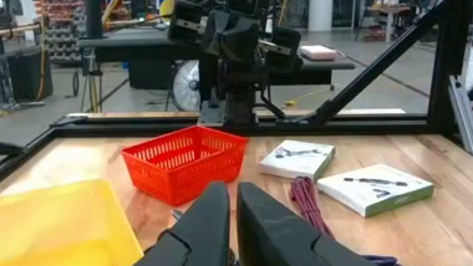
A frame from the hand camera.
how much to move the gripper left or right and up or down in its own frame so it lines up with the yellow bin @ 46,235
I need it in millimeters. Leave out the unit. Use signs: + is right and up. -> [-164, -189]
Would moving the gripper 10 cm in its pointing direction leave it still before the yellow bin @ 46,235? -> yes
